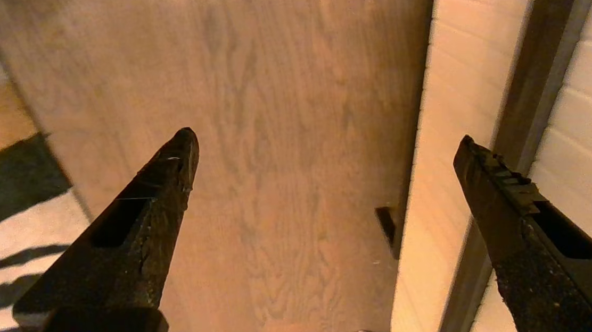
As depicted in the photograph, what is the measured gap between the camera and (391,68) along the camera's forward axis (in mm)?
422

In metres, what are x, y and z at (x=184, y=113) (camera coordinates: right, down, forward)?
(-0.141, -0.066, 0.433)

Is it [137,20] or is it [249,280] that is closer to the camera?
[137,20]

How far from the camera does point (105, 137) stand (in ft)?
1.439

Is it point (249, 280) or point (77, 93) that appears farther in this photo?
point (249, 280)

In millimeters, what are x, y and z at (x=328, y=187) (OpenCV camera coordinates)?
(48, 32, 515)

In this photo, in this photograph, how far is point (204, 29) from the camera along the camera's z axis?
1.252 feet

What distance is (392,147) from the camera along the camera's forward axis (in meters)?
0.486

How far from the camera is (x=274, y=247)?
0.571 m

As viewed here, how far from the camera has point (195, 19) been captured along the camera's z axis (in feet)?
1.232

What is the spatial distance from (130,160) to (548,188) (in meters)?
0.453

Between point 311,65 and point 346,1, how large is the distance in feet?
0.261

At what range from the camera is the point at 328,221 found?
552 mm

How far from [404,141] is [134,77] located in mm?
359

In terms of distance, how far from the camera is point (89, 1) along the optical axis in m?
0.356

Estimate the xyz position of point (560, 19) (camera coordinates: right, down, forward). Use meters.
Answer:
(0.109, -0.060, 0.140)

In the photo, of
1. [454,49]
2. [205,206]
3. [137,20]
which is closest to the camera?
[454,49]

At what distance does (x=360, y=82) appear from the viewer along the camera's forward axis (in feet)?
1.411

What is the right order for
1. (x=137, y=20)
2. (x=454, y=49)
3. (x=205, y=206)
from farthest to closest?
(x=205, y=206), (x=137, y=20), (x=454, y=49)

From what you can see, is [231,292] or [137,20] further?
[231,292]

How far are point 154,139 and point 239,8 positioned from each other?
19.9cm

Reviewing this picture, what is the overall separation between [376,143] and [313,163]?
9.2 centimetres

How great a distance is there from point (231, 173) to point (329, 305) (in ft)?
1.154
